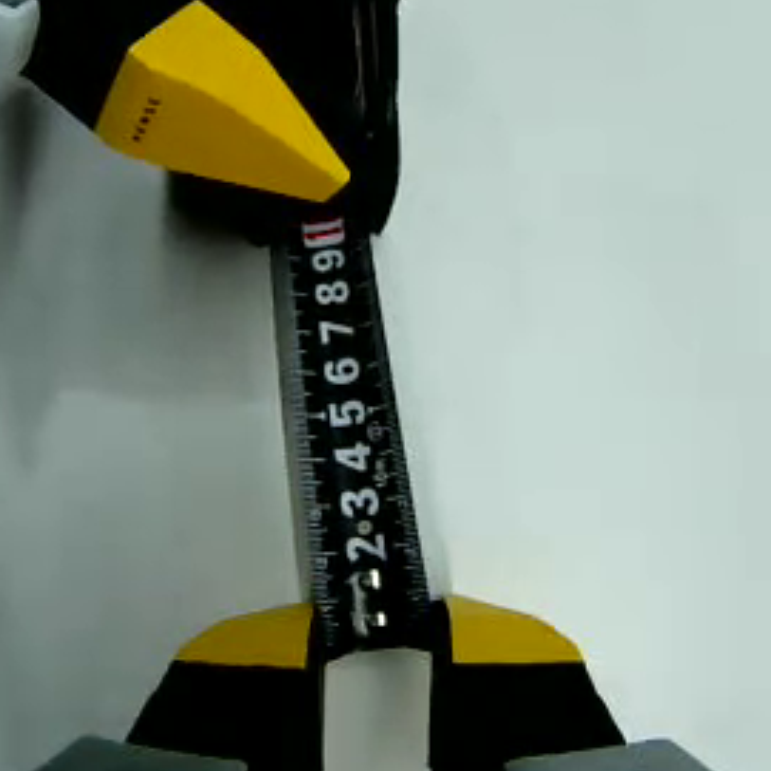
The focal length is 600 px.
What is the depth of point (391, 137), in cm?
14.4
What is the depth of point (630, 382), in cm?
14.8
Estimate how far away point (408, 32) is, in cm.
19.9
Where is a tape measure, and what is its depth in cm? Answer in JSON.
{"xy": [351, 476], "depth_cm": 12.0}
